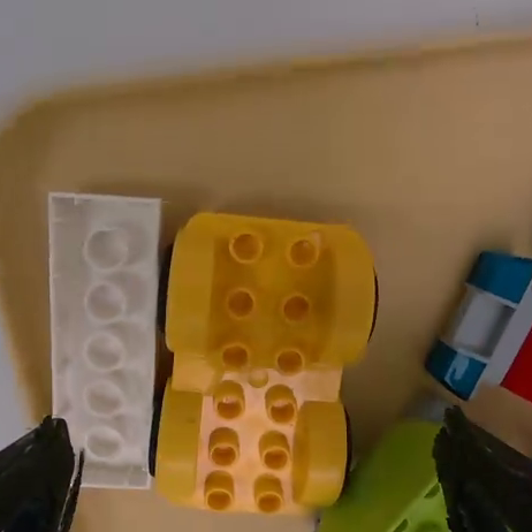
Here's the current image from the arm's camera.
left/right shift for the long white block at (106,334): 43 mm to the left.
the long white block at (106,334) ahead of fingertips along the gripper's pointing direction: 47 mm.
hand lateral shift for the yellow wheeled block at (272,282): 7 mm to the right.
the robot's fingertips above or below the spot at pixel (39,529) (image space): Above.
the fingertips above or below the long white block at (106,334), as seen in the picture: Below.
